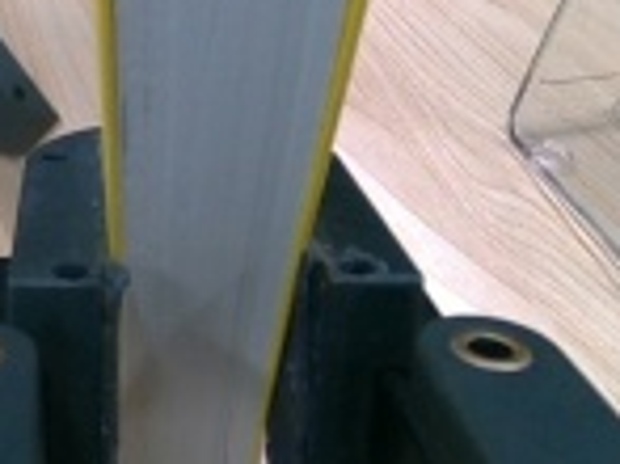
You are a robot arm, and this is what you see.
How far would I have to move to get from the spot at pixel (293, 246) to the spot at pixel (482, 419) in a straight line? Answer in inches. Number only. 0.8
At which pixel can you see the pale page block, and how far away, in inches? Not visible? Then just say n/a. (234, 56), 2.5 in
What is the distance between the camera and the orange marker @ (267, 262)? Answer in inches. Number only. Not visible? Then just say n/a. n/a
